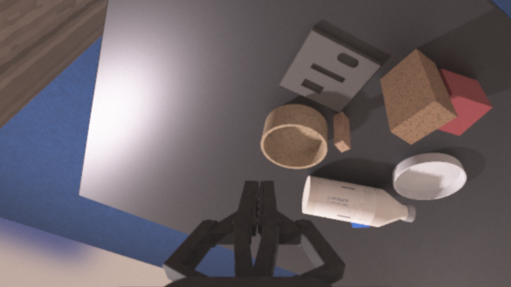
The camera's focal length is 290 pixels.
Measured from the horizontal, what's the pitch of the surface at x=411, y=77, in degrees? 90°.
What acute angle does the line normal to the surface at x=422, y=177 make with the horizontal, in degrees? 90°.
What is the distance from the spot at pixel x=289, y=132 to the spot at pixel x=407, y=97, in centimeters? 18.8 cm.
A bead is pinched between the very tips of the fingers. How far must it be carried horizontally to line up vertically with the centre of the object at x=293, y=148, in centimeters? 18.0 cm.
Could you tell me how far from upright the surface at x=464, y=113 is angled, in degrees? 90°.
